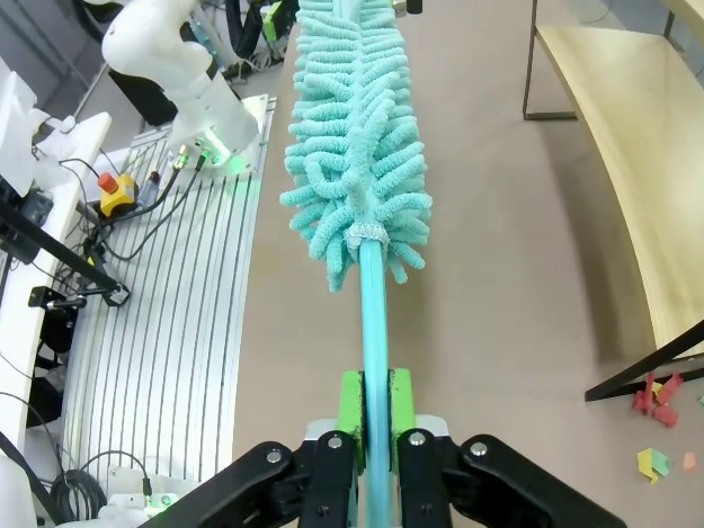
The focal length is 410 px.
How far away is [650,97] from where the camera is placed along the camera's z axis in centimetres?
28.2

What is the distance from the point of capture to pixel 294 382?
0.448 m

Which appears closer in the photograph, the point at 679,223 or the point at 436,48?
the point at 679,223

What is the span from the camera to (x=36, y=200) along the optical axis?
72.7 centimetres

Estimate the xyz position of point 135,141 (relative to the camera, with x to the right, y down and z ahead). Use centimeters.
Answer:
(-62.6, -36.3, 104.9)

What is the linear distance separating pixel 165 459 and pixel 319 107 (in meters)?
0.649

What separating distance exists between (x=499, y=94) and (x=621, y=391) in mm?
429

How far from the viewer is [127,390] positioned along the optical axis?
66.8 centimetres

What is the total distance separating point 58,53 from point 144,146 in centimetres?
254.2

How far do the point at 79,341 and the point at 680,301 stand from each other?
3.109 ft

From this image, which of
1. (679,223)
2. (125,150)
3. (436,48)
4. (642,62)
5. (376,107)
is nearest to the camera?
(376,107)

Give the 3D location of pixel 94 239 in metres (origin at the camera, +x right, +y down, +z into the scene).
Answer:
(-0.587, -0.061, 0.811)

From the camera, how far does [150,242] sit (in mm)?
809

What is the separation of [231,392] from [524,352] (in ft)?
1.460

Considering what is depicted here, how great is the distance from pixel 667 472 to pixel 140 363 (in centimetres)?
81.6

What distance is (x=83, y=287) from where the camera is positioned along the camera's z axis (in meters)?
0.751

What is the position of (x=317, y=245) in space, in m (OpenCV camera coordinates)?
(-0.015, -0.008, 0.172)

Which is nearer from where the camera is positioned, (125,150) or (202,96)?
(202,96)

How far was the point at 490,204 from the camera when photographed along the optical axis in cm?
46.8

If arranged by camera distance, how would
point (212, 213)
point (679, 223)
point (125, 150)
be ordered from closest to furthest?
1. point (679, 223)
2. point (212, 213)
3. point (125, 150)

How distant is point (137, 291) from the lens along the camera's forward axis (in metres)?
0.763

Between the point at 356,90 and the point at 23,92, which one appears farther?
the point at 23,92

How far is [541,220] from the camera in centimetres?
43.8
